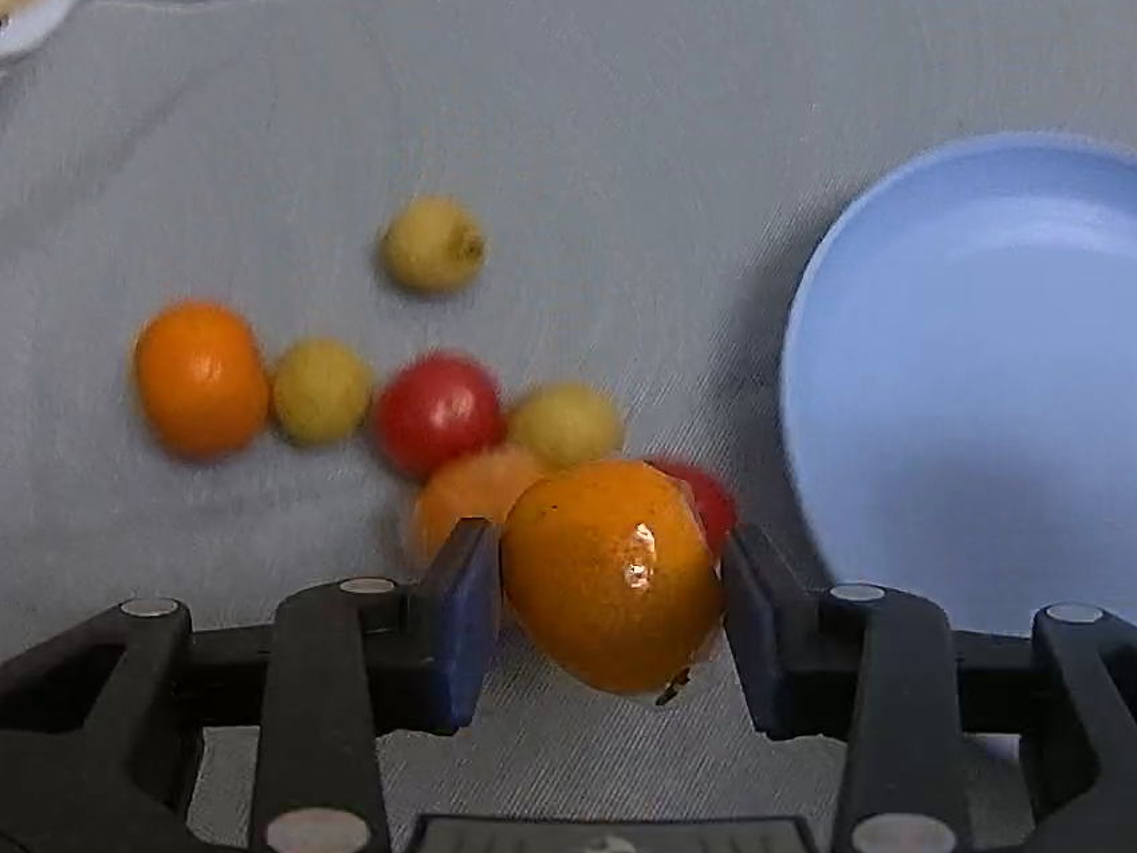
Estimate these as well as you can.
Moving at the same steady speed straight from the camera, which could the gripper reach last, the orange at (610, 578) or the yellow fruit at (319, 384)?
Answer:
the yellow fruit
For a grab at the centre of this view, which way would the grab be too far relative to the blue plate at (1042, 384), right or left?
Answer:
left
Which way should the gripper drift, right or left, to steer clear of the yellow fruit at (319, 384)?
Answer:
right
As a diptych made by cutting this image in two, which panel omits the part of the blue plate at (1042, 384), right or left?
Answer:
left
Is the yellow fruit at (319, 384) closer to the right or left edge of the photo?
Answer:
left
